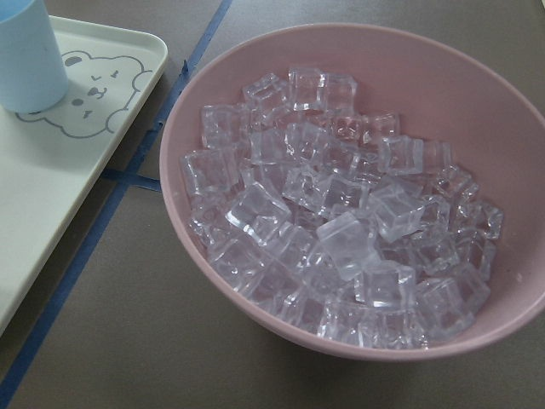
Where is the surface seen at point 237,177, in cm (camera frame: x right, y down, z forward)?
(-2.0, -1.6, 22.2)

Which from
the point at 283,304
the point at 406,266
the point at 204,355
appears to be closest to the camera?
the point at 283,304

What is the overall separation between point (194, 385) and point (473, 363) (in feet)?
0.536

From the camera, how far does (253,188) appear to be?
0.200 metres

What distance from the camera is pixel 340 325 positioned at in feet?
0.593

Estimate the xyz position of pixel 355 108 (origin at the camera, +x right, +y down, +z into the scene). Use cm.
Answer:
(5.7, -6.8, 27.3)

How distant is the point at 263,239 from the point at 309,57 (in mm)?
130

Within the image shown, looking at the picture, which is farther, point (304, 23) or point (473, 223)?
point (304, 23)

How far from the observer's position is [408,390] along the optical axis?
22.5 cm

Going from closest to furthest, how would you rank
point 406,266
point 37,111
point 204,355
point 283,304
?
point 283,304
point 406,266
point 204,355
point 37,111

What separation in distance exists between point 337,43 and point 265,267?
15.3 cm

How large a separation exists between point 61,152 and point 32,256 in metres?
0.089

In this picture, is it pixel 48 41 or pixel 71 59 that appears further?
pixel 71 59

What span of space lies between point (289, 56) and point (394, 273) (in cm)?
15.0

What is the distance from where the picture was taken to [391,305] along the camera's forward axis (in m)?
0.190

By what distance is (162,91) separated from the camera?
34.6cm

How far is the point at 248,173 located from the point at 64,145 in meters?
0.175

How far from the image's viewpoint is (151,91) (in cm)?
34.1

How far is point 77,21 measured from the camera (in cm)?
37.8

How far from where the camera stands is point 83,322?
0.782 feet

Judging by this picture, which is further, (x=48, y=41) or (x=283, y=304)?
(x=48, y=41)

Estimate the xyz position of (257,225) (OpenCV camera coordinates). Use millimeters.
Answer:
(-8, 9, 201)

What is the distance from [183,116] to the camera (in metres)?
0.209
